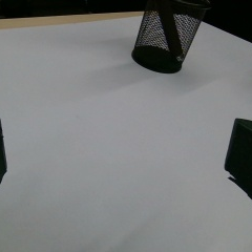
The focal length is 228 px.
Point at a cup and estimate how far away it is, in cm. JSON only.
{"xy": [169, 36], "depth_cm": 30.9}
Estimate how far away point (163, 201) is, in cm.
17.5
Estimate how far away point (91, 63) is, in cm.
32.7
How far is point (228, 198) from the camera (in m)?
0.188
